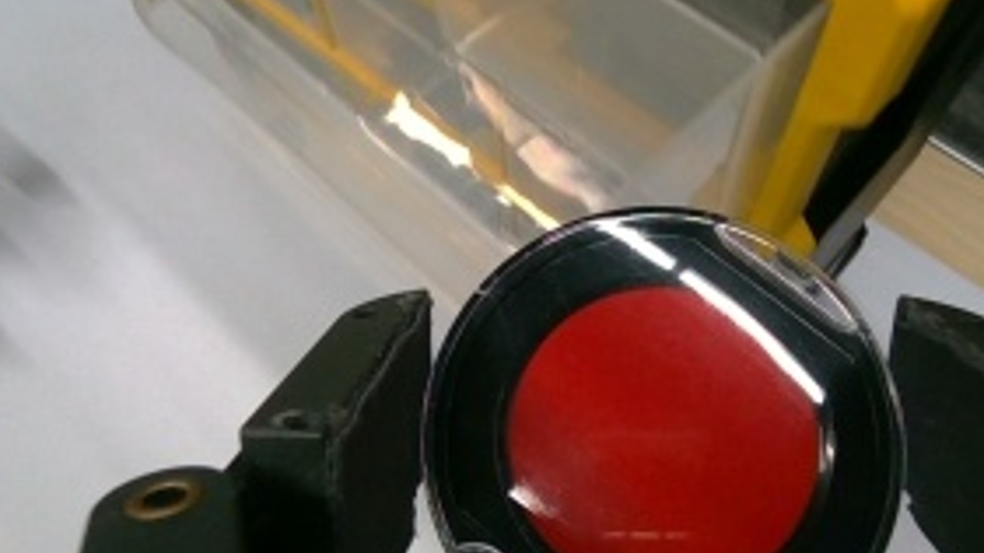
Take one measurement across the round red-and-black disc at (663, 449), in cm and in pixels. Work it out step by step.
Physical size ~ 5.0 cm
Edges: (425, 449), (901, 449)
Apparent size = 901 - 425 = 476 px
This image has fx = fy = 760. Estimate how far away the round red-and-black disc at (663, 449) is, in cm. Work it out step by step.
Depth = focal length * physical size / apparent size = 760 * 5.0 / 476 = 8.0 cm
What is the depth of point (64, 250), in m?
0.47
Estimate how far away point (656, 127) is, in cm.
21.4
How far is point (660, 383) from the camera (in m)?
0.08
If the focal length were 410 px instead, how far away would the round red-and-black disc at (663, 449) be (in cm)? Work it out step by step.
Depth = focal length * physical size / apparent size = 410 * 5.0 / 476 = 4.3 cm
